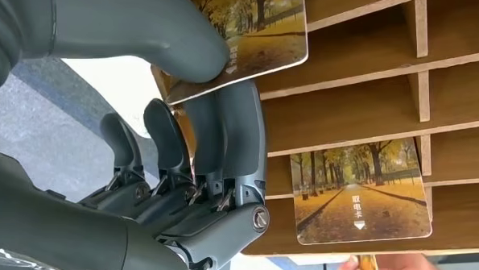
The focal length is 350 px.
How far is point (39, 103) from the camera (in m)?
1.549
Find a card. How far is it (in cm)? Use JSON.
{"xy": [357, 184], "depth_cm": 14.9}
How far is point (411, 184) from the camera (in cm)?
14.0
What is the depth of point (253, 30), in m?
0.123
